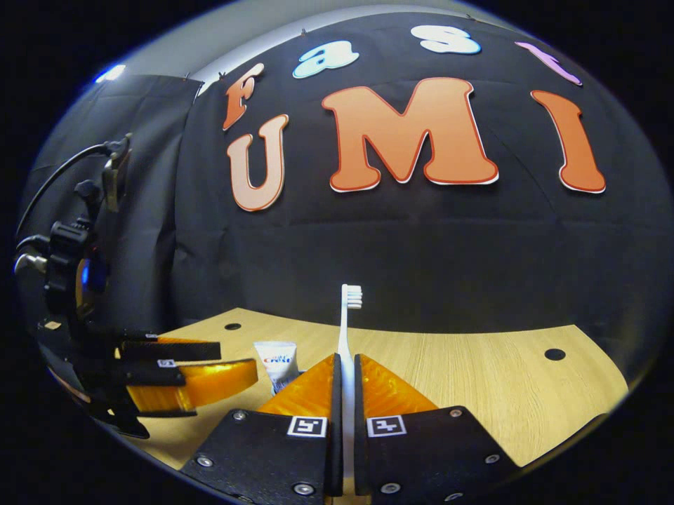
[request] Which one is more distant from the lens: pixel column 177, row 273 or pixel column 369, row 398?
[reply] I think pixel column 177, row 273.
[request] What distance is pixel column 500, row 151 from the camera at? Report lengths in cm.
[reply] Its depth is about 31.0cm.
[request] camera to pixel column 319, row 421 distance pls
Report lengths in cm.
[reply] Looks like 5.9cm.
